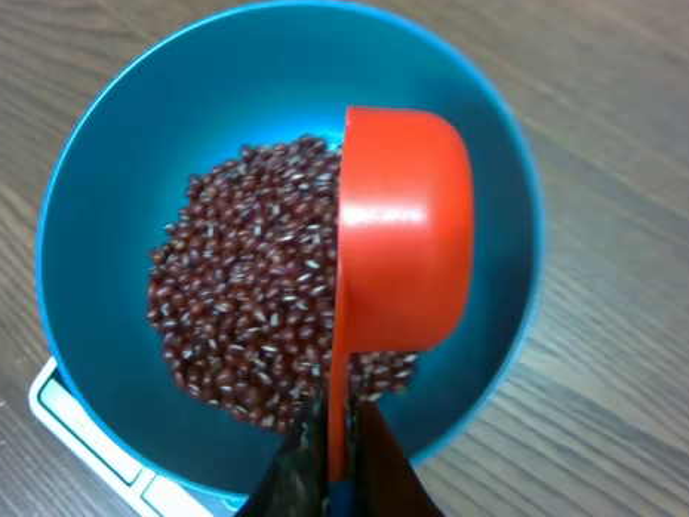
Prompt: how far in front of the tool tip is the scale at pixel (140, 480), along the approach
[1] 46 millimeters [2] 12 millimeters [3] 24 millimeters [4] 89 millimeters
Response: 4

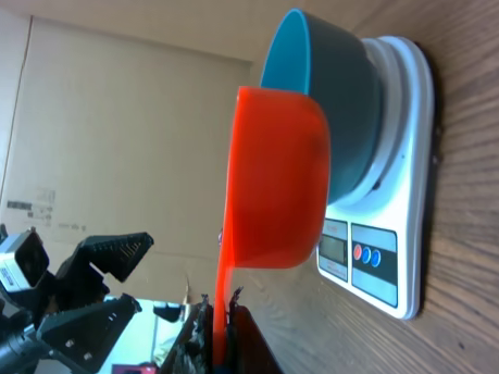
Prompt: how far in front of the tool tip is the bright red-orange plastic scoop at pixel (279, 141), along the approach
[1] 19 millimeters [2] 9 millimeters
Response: 1

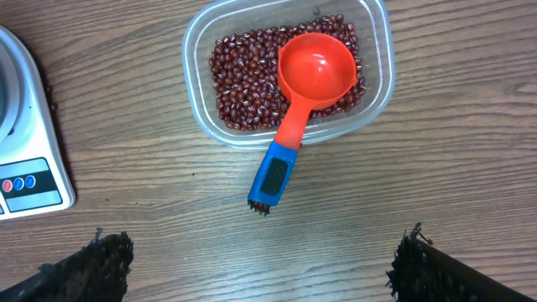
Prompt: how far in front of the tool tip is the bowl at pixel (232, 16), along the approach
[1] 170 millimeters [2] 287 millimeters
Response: 1

